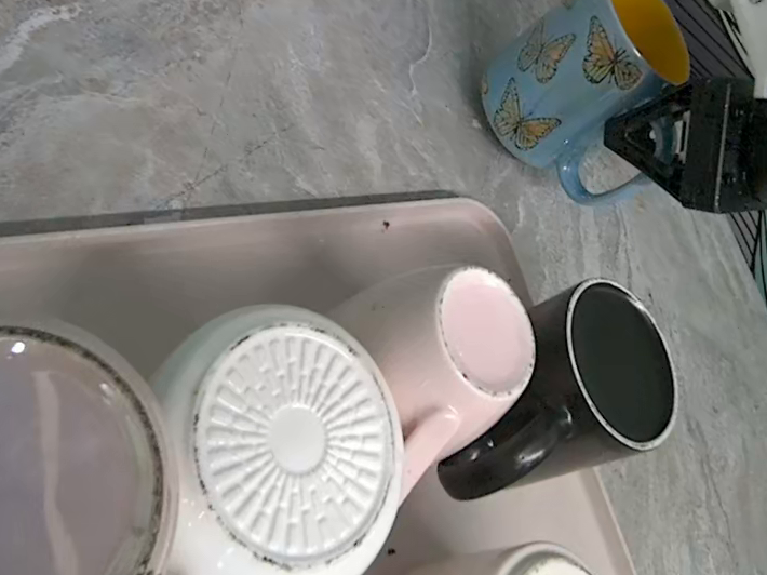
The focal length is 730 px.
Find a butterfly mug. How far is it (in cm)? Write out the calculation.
Location: (570, 70)
Opposite edges: (524, 163), (671, 16)
Apparent size = sqrt((671 - 524)**2 + (163 - 16)**2) = 208 px
True size ~ 13.7 cm
Distance = focal length * true size / apparent size = 730 * 13.7 / 208 = 48.1 cm
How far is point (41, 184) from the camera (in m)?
0.31
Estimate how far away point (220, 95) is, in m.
0.39
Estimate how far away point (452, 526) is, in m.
0.37
